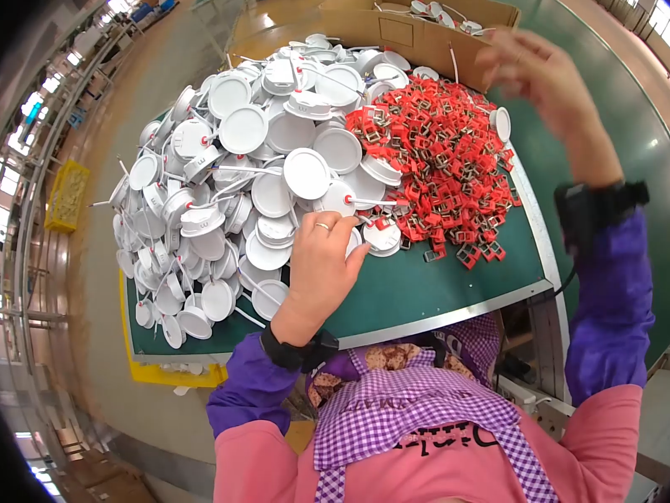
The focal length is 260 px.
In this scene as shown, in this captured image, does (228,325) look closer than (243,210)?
No

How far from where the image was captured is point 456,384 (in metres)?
0.293

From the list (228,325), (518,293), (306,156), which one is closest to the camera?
(306,156)

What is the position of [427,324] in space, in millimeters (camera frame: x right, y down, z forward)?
(146, 117, 381)

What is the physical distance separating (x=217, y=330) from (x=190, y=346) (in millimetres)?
85

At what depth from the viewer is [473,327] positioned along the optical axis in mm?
470

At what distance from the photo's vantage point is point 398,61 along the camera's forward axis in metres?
0.463

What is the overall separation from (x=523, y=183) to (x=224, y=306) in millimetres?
594

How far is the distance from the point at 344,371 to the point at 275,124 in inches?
16.36

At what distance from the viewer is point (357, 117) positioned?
0.345m

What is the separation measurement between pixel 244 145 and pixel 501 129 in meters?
0.459

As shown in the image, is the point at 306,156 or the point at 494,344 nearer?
the point at 306,156

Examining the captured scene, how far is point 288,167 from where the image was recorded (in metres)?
0.314

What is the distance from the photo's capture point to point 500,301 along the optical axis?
36.7 centimetres

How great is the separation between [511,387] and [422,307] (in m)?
0.444

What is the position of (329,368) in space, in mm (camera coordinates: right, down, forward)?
(-14, 213, 435)

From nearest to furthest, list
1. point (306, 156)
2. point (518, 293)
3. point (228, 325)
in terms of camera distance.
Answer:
1. point (306, 156)
2. point (518, 293)
3. point (228, 325)

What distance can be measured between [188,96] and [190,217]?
0.737 ft

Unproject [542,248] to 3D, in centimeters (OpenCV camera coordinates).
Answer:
(38.2, -0.3, 36.1)

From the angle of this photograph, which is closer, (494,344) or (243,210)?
(243,210)

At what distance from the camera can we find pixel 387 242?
0.398 meters

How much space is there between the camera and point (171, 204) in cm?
32.0

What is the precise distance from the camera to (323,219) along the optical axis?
0.982 feet
